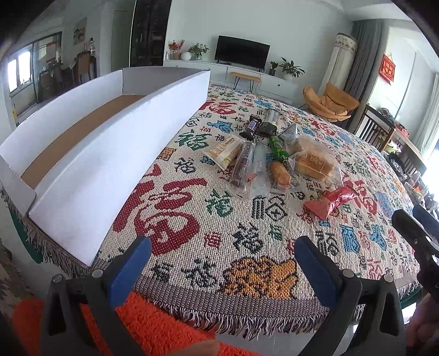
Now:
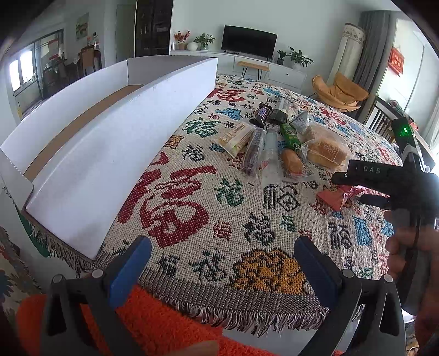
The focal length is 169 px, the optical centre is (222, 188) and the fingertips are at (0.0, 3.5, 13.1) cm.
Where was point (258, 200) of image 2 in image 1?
[246, 210]
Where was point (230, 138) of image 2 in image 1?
[220, 152]
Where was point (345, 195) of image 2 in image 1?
[332, 205]
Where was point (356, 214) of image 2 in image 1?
[343, 222]
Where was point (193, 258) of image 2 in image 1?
[185, 265]
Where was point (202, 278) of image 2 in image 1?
[193, 284]
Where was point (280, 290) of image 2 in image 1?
[268, 295]
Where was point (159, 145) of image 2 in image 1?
[153, 157]
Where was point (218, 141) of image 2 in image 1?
[209, 154]
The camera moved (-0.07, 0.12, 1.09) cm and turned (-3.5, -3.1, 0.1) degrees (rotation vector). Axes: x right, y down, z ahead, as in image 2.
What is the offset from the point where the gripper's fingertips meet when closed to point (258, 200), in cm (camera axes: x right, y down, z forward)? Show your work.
Match in image 1: (246, 210)
Lens distortion: small
Corrected for the turn = (246, 210) rotated by (3.5, 3.1, -0.1) degrees = (255, 200)
Disparity in x = 255 - 258 = -3 px, too small to triangulate
Estimated depth: about 20.1 cm
Right of the camera = (x - centre x) * depth / focal length = (258 - 222) * 20.1 / 169 = 4.3 cm
Down from the camera = (y - centre y) * depth / focal length = (200 - 188) * 20.1 / 169 = 1.4 cm
From the fingertips = (right, down, depth) - fingertips = (4.3, 1.4, 20.1) - (0.0, 3.5, 13.1) = (4.3, -2.1, 7.0) cm
Would closing now pinch that exact spot? no
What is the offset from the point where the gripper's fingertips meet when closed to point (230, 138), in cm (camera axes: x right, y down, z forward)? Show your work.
Match in image 1: (220, 152)
Lens distortion: small
Corrected for the turn = (220, 152) rotated by (3.5, 3.1, -0.1) degrees = (229, 141)
Disparity in y = 141 - 138 = 3 px, too small to triangulate
Estimated depth: about 24.4 cm
Right of the camera: about 1.2 cm
Down from the camera: about -7.4 cm
From the fingertips = (right, down, depth) - fingertips = (1.2, -7.4, 24.4) - (0.0, 3.5, 13.1) = (1.2, -10.9, 11.3) cm
Would closing now pinch that exact spot? no
